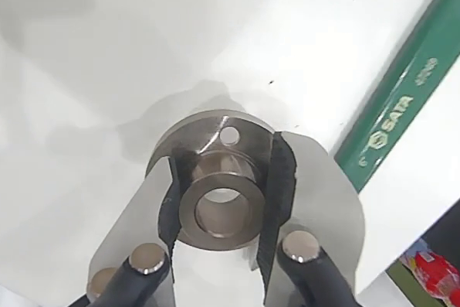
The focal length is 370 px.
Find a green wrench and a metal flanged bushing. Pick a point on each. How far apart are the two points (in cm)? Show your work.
Green wrench: pixel (419, 63), depth: about 14.0 cm
Metal flanged bushing: pixel (204, 140), depth: about 12.6 cm
Offset in the image plane: about 8.9 cm
Depth offset = 14.0 - 12.6 = 1.4 cm
Distance = sqrt(offset in the image plane^2 + depth offset^2) = sqrt(8.9^2 + 1.4^2) = 9.0 cm
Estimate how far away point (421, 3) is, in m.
0.146
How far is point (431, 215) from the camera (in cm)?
17.9
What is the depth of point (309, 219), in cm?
9.4
